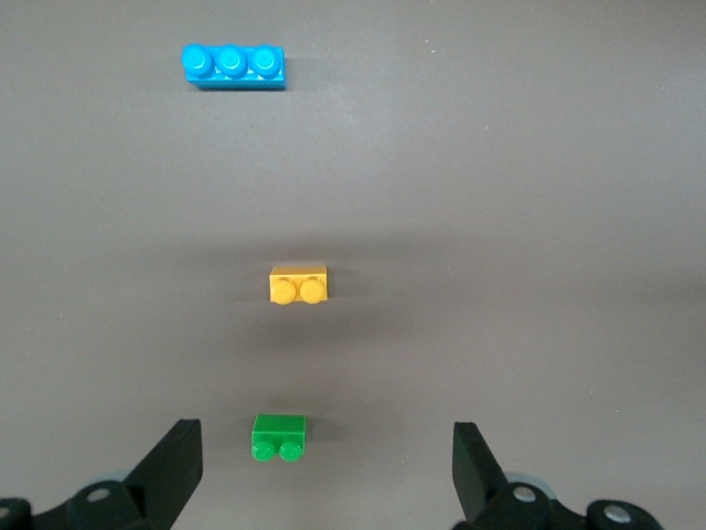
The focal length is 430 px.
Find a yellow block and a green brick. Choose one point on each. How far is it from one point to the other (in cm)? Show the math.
Yellow block: at (299, 284), depth ≈ 46.8 cm
Green brick: at (279, 437), depth ≈ 51.0 cm
Offset across the image ≈ 18.7 cm
Depth offset = 51.0 − 46.8 = 4.2 cm
Straight-line distance = √(offset across the image² + depth offset²) = √(18.7² + 4.2²) = 19.2 cm
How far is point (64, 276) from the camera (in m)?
0.48
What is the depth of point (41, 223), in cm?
46.5
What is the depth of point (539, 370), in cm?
56.8
